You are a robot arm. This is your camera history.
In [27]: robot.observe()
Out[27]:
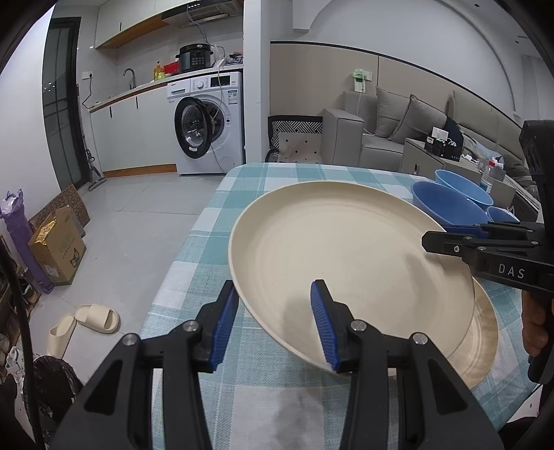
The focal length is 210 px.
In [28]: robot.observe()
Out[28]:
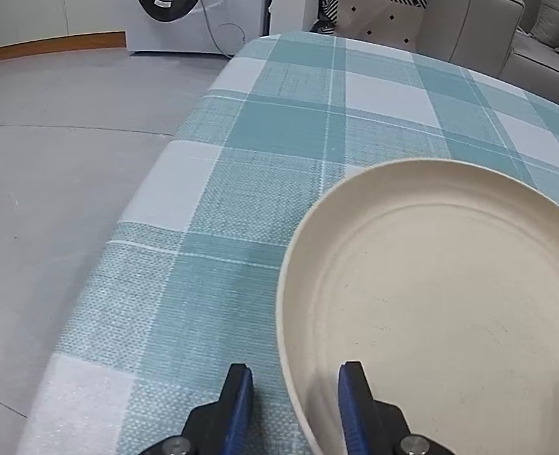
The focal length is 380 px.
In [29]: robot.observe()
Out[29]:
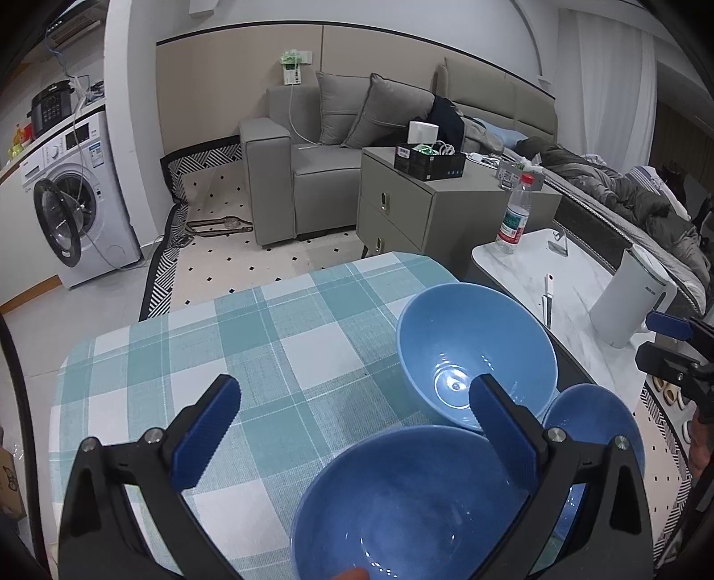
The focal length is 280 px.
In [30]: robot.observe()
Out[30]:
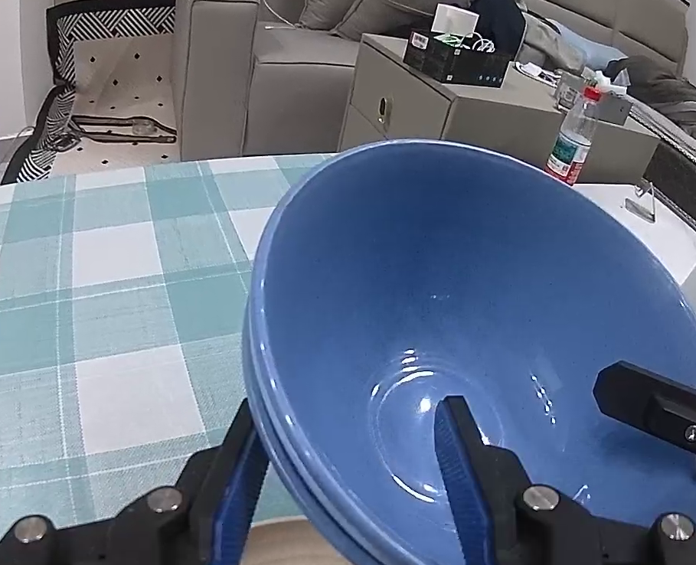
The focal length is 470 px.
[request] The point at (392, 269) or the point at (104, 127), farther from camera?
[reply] The point at (104, 127).
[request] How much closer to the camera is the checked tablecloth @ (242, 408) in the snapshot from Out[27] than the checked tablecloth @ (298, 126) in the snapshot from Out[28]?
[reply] 11.7 centimeters.
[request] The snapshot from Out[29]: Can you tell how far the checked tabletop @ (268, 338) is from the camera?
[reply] About 32.4 centimeters.
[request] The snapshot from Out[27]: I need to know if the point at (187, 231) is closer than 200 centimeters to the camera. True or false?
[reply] True.
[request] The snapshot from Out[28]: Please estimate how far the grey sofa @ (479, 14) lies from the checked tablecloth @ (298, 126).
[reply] About 107.0 centimeters.
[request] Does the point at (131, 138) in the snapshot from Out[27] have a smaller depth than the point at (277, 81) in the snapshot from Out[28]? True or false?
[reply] False.
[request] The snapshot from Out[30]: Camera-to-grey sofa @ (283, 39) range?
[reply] About 136.1 centimeters.
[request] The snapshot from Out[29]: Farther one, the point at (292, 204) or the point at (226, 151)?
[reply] The point at (226, 151).
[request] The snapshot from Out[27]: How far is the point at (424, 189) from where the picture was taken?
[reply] About 30.9 centimeters.
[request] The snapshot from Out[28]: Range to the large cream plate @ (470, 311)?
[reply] About 14.9 centimeters.
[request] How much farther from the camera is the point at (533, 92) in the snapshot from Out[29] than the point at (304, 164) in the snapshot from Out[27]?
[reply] 119.1 centimeters.
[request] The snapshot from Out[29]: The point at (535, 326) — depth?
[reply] About 24.5 centimeters.
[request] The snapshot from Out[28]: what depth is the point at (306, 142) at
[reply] About 23.5 centimeters.
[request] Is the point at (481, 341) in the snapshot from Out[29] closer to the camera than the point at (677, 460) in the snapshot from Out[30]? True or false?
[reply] False.
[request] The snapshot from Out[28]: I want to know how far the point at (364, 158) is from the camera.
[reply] About 22.8 centimeters.
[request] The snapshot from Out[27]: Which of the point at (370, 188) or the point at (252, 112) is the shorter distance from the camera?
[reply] The point at (370, 188).
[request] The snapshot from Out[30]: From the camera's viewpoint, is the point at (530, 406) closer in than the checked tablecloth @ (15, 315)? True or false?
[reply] True.
